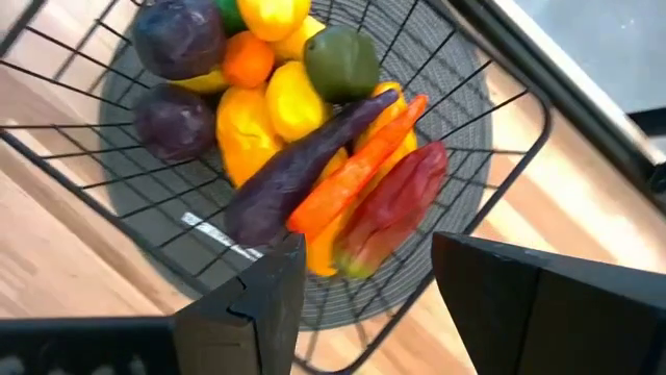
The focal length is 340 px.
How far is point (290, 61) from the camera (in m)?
0.266
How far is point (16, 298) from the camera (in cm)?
32.3
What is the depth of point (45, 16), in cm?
31.2
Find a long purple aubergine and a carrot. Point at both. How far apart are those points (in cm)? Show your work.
Long purple aubergine: at (274, 192), depth: about 23.7 cm
Carrot: at (331, 197), depth: about 24.4 cm
Gap in the image plane: about 4.0 cm
Depth gap = 24.4 - 23.7 = 0.7 cm
Straight-line distance = sqrt(gap in the image plane^2 + depth gap^2) = sqrt(4.0^2 + 0.7^2) = 4.1 cm
